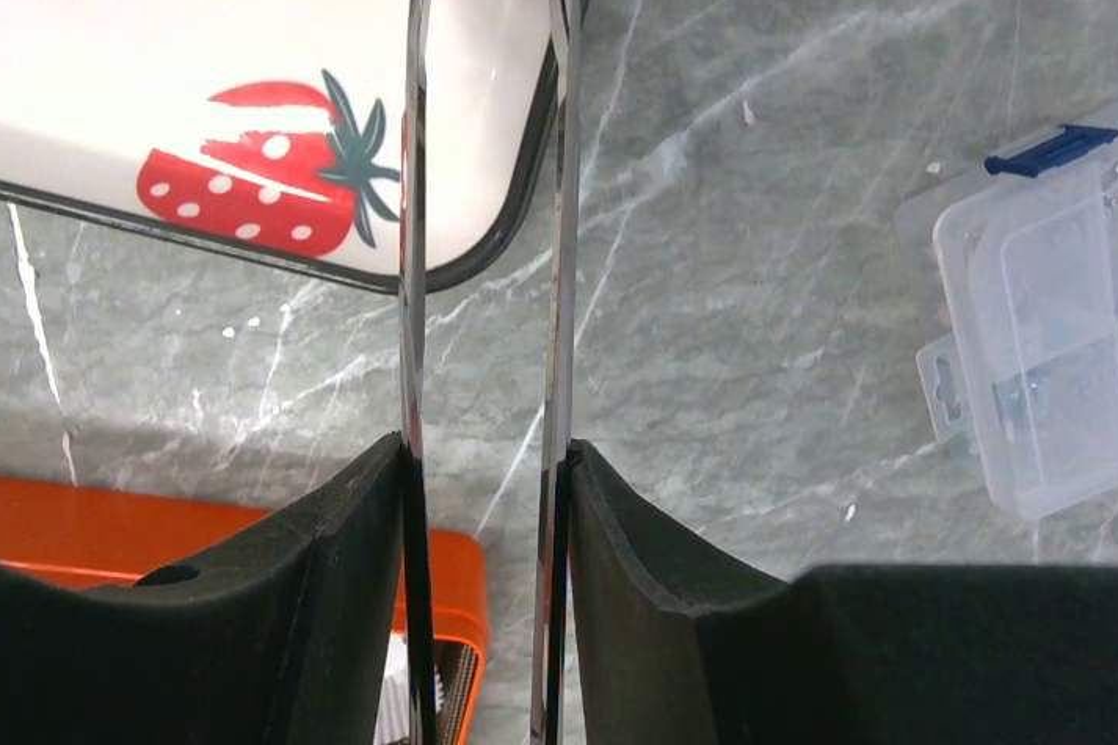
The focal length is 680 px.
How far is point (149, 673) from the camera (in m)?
0.05
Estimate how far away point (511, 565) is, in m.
0.31
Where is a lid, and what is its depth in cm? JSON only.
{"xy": [1045, 369], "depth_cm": 24.3}
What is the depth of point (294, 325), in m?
0.26
